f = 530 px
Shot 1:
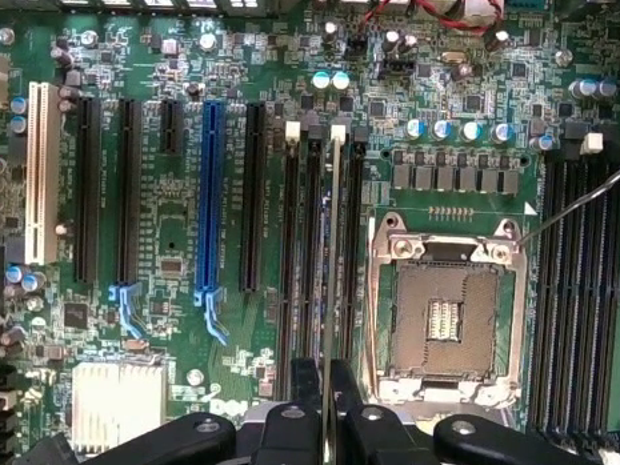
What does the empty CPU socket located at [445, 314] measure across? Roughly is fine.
roughly 48 millimeters
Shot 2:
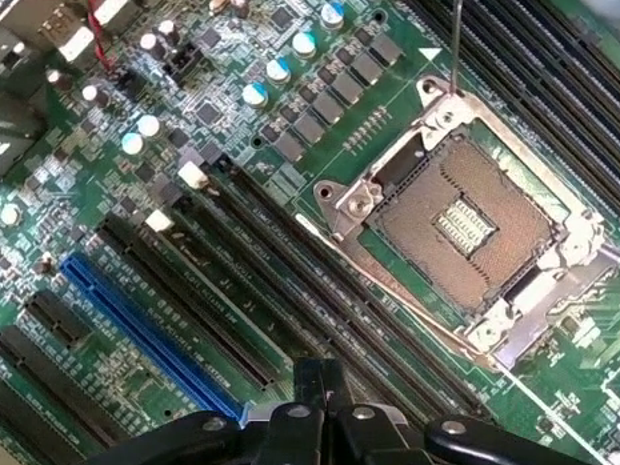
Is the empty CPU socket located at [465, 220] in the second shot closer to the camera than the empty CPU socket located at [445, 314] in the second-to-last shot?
yes
